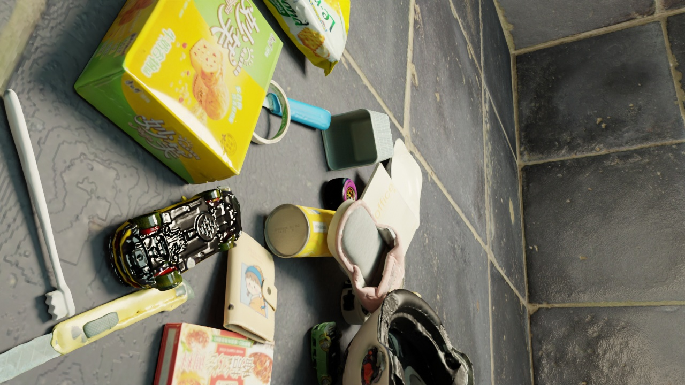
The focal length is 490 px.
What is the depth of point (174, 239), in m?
0.47
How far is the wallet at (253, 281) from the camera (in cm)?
56.8
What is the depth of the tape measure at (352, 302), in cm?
80.0
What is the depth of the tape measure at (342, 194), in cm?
78.9
